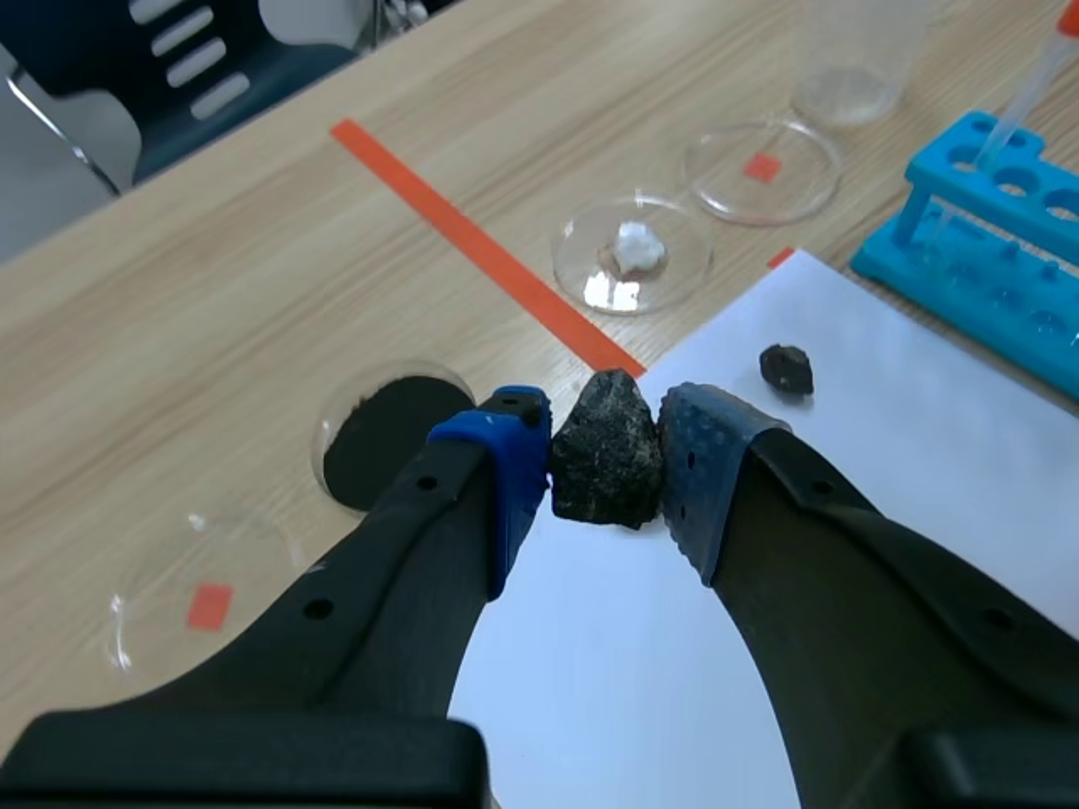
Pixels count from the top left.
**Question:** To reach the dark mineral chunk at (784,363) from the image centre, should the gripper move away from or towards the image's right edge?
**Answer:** Towards

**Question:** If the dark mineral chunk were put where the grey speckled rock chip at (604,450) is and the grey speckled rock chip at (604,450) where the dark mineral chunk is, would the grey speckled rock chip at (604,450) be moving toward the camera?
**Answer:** No

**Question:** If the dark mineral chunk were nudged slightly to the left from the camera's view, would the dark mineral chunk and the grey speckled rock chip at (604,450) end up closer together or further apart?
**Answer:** Closer together

